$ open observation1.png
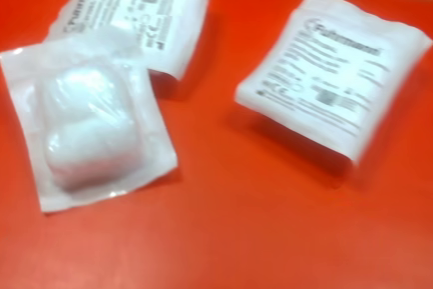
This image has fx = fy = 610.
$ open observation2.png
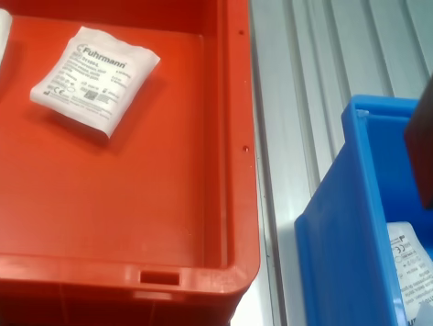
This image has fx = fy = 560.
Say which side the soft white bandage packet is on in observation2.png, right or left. left
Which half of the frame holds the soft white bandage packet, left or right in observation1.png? right
